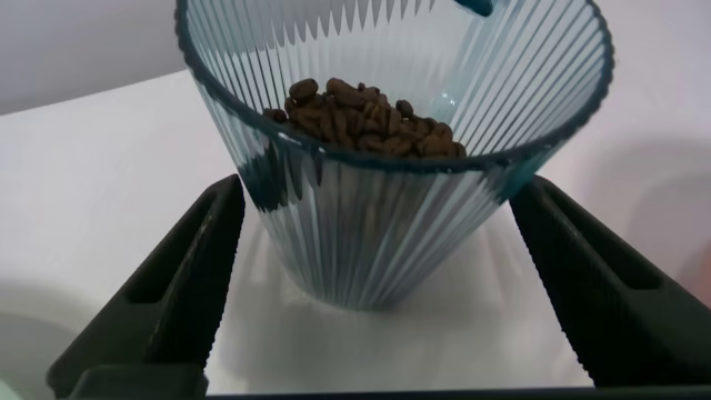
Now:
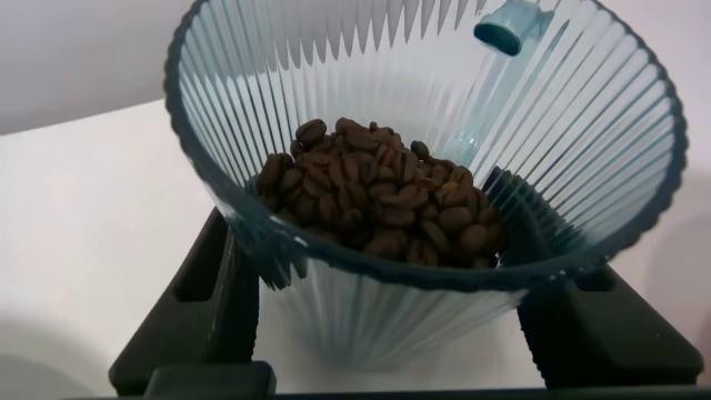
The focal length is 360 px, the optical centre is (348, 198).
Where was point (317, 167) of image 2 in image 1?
[308, 120]
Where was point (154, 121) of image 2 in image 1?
[155, 97]
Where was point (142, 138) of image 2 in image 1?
[144, 113]
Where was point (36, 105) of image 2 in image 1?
[40, 86]
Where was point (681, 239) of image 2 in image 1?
[659, 197]
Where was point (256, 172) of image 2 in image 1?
hidden
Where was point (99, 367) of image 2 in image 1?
hidden
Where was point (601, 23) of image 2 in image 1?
out of view
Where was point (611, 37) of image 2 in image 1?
out of view
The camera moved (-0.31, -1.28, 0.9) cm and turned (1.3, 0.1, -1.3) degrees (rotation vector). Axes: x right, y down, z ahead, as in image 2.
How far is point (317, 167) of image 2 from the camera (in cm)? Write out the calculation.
Match in image 1: (308, 120)
Lens distortion: small
With the camera's turn undone = (308, 120) rotated by (-1.3, -0.1, 1.3) degrees = (309, 128)
Shift in y = 128 − 167 = -39 px
Pixels from centre = 128 − 198 = -70 px
Depth = (focal length × move down − pixels from centre × move ahead) / shift = (360 × (-1.28) − (-70) × 0.9) / (-39) = (-460.8 − (-63)) / (-39) = -397.8 / (-39) = 10.2 cm
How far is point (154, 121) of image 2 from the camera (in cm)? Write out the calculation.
Match in image 1: (155, 97)
Lens distortion: small
With the camera's turn undone = (155, 97) rotated by (-1.3, -0.1, 1.3) degrees = (158, 101)
Shift in y = 101 − 121 = -20 px
Pixels from centre = 101 − 198 = -97 px
Depth = (focal length × move down − pixels from centre × move ahead) / shift = (360 × (-1.28) − (-97) × 0.9) / (-20) = (-460.8 − (-87.3)) / (-20) = -373.5 / (-20) = 18.7 cm
